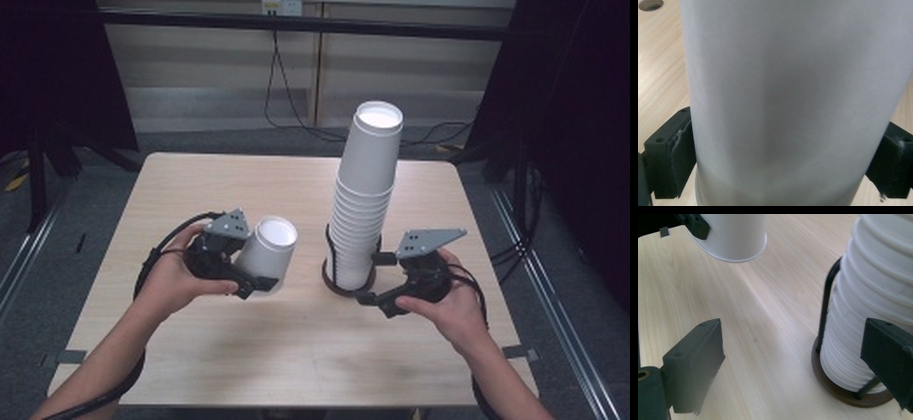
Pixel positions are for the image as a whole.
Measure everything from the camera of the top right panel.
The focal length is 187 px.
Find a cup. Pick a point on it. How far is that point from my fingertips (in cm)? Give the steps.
Where the fingertips would meet: pixel (771, 115), depth ≈ 11.4 cm
Cup: pixel (796, 93), depth ≈ 4.6 cm
Forward = object depth − fingertip depth = 4.6 − 11.4 = -6.8 cm
Right of the fingertips ≈ 0.1 cm
Down from the fingertips ≈ -1.0 cm
Straight-line distance = √(forward² + right² + down²) = √((-6.8)² + 0.1² + (-1.0)²) = 6.9 cm
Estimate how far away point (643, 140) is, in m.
0.235
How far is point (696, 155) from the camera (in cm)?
7.8
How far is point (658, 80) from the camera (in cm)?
28.4
